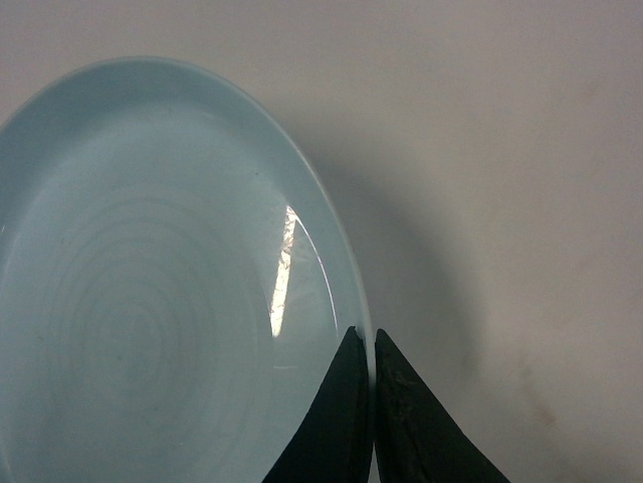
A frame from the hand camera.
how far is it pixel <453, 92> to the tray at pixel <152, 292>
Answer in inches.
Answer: 4.6in
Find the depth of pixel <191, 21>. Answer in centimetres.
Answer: 17.4cm
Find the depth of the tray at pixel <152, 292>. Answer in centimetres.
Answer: 13.1cm
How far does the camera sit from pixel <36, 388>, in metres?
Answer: 0.147m
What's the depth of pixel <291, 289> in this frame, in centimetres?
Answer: 11.3cm
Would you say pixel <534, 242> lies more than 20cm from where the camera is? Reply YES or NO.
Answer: NO
